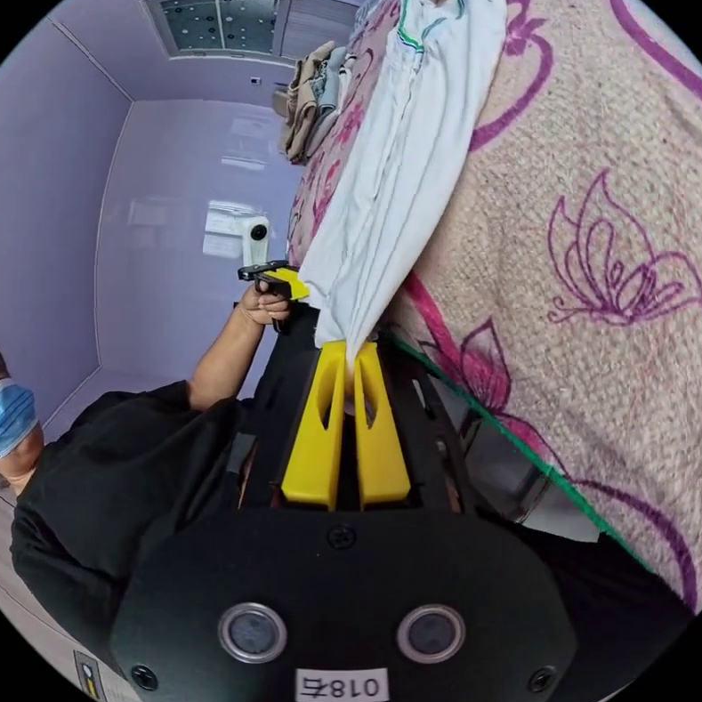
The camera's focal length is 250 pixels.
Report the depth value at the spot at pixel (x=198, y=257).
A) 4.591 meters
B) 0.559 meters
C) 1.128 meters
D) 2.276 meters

D

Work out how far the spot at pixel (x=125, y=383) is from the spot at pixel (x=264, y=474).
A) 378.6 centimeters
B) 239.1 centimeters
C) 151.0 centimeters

A

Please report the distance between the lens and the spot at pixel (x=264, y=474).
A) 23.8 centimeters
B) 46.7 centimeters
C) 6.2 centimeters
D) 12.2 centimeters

C

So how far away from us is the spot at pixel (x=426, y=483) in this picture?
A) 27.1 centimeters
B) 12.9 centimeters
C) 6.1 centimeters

C

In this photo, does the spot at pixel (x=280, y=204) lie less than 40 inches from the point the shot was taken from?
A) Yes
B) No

B

